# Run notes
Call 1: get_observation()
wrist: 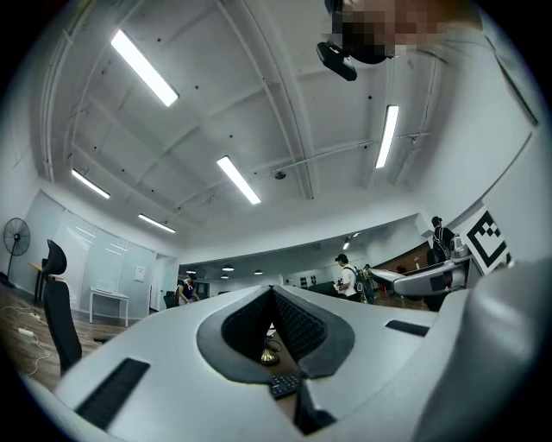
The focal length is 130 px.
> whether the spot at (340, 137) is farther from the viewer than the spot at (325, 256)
no
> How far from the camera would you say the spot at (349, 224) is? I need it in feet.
That's 10.0 feet.
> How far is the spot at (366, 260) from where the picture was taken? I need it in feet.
Approximately 15.7 feet.
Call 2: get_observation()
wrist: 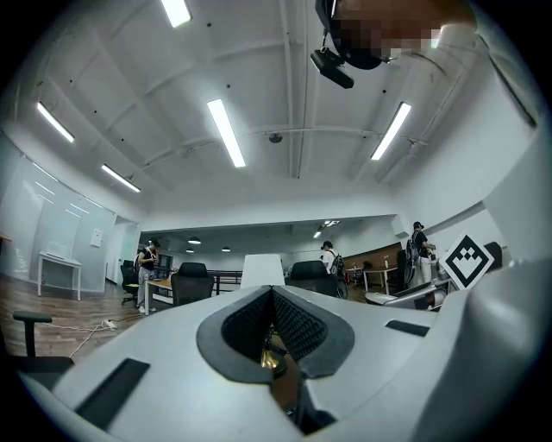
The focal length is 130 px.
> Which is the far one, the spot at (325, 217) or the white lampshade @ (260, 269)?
Farther: the spot at (325, 217)
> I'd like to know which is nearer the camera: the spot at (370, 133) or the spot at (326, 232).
The spot at (370, 133) is closest.
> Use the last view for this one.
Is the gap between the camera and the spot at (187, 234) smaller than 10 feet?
no
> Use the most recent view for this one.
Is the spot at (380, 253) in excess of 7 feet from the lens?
yes
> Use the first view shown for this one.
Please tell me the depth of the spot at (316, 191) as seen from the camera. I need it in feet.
11.4 feet or so.
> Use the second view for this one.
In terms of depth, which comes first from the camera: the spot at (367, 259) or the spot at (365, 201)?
The spot at (365, 201) sits closer.
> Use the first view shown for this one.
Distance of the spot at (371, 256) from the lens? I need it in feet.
Around 15.6 feet.
